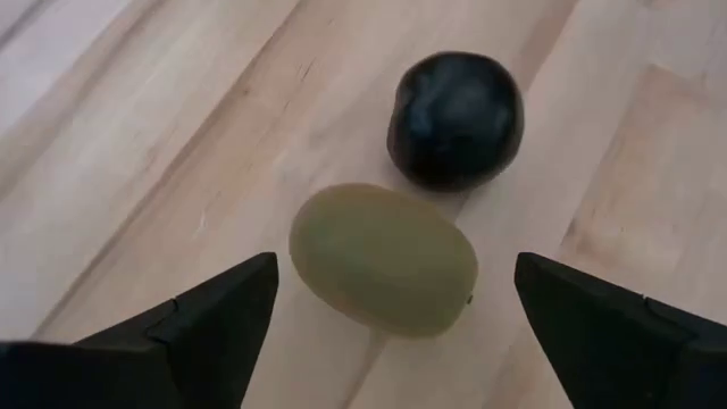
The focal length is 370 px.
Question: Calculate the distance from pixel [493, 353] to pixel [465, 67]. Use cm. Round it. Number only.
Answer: 12

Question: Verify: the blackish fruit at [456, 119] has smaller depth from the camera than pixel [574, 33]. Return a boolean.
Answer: true

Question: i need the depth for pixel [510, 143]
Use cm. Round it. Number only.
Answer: 14

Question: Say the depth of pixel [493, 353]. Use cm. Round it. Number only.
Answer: 16

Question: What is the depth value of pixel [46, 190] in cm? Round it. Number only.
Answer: 19

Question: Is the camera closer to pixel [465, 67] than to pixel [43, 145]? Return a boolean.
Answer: true

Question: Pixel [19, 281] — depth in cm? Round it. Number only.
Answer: 18

